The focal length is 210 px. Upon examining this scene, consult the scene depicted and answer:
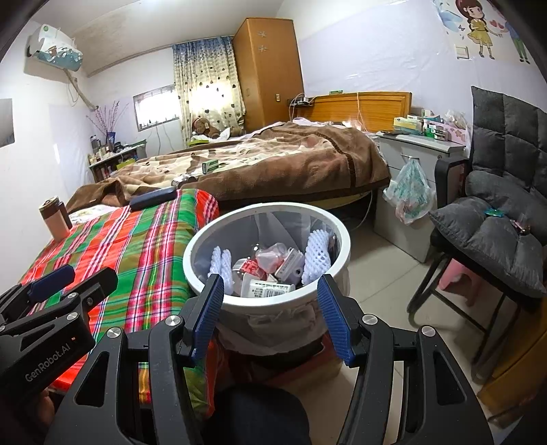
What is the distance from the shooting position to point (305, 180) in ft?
2.762

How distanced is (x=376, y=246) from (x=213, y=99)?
102.94 inches

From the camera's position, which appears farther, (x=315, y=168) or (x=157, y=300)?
(x=315, y=168)

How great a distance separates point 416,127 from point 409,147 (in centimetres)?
20.7

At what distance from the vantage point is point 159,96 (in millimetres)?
2135

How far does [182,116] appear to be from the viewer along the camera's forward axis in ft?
7.508

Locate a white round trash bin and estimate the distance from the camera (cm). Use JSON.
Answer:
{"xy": [269, 208], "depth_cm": 39.4}

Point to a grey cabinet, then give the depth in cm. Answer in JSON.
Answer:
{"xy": [410, 150], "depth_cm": 71.1}

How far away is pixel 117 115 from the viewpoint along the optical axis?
197.2 centimetres

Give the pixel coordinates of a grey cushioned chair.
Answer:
(495, 223)

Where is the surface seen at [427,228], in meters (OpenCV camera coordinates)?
(0.709, 0.003, 0.743)

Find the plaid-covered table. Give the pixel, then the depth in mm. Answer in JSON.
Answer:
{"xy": [130, 246], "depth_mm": 330}

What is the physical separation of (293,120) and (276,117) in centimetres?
29.4

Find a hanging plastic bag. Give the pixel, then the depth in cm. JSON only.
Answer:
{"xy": [410, 191], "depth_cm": 73.6}

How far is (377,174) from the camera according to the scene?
0.877 m

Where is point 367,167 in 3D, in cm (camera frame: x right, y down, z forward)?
(46.5, -28.3, 88.3)

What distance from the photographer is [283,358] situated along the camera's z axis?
34.0 cm

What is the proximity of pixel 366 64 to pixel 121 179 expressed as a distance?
1.844 m

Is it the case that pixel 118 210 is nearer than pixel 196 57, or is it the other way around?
pixel 118 210

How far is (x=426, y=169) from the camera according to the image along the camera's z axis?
2.182ft

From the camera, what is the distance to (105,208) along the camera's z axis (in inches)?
31.01

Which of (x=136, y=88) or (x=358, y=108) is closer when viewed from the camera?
(x=358, y=108)
